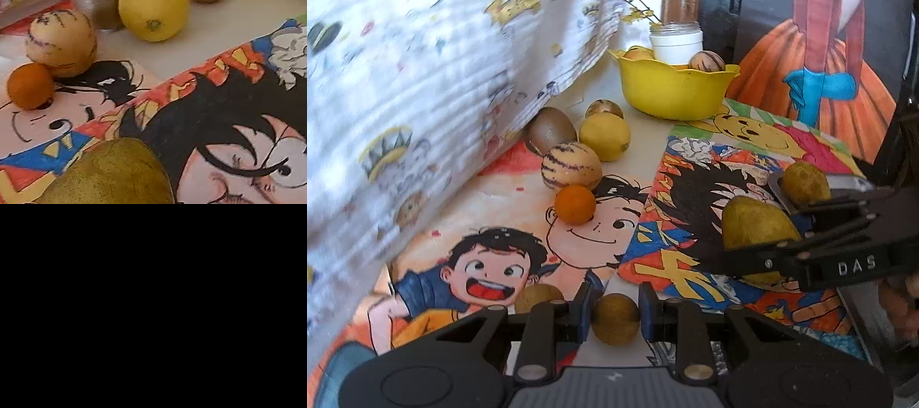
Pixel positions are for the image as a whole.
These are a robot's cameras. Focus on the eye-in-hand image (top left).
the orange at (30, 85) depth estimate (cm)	25.1
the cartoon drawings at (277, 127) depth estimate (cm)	19.2
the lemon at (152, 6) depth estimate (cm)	26.4
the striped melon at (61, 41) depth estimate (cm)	25.3
